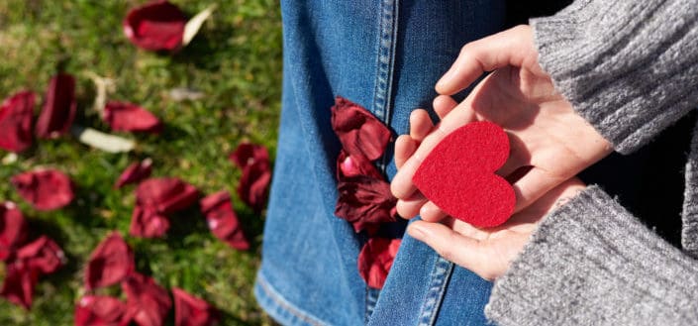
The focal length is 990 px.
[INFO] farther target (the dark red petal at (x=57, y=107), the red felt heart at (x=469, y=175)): dark red petal
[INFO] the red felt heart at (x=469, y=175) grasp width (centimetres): 7
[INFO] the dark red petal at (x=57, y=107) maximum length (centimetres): 6
